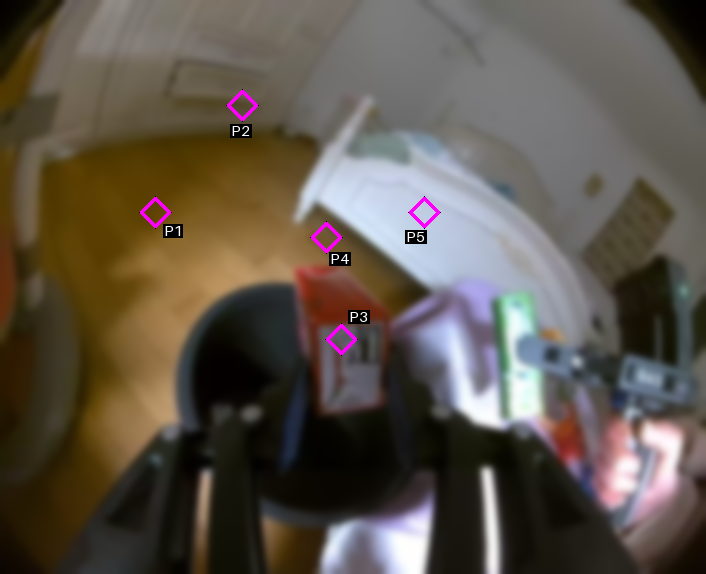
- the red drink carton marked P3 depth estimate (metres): 0.10
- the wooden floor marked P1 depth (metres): 0.77
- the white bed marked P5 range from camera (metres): 0.98
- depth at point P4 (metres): 1.24
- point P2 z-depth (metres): 1.47
